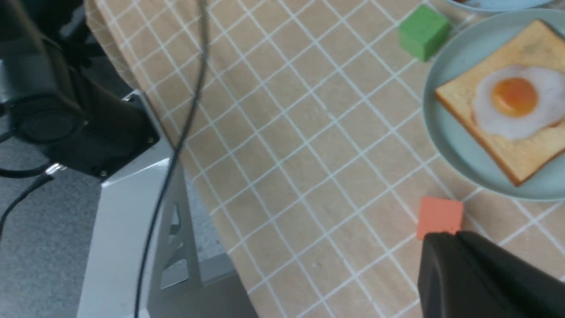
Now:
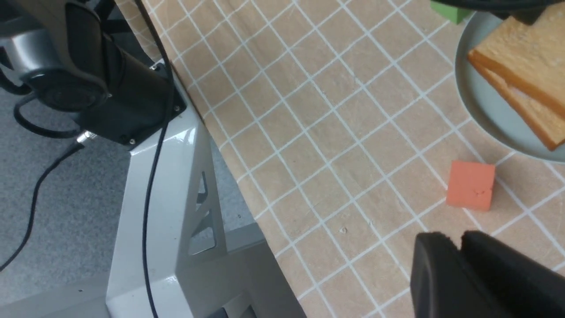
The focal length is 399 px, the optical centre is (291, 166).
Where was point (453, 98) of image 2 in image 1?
[422, 134]
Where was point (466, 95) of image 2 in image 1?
[434, 131]
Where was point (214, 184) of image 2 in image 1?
[188, 215]
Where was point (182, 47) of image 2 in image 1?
[155, 79]
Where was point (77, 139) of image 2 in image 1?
[47, 171]
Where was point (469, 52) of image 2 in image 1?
[437, 89]
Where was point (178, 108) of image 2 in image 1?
[151, 140]
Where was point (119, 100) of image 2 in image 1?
[92, 131]
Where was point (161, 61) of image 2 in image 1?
[135, 92]
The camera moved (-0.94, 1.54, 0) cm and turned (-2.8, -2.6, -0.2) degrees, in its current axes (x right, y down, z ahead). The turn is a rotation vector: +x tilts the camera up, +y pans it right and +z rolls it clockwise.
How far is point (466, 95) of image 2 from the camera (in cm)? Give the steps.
Same point in image 1: (434, 131)
Lens distortion: small
Corrected for the turn = (434, 131) rotated by (2.8, 2.6, 0.2) degrees = (456, 111)
Disparity in y = 111 - 95 = 16 px
Pixels from centre = 111 - 166 = -55 px
Depth = (focal length × move down - pixels from centre × move ahead) / disparity = (399 × 1.54 - (-55) × 0) / 16 = (614.46 - 0) / 16 = 614.46 / 16 = 38.4 cm
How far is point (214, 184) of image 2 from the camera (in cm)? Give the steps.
Same point in image 1: (188, 215)
Lens distortion: small
Corrected for the turn = (188, 215) rotated by (2.8, 2.6, 0.2) degrees = (207, 195)
Disparity in y = 195 - 184 = 11 px
Pixels from centre = 195 - 166 = 29 px
Depth = (focal length × move down - pixels from centre × move ahead) / disparity = (399 × 1.54 - 29 × 0) / 11 = (614.46 - 0) / 11 = 614.46 / 11 = 55.9 cm
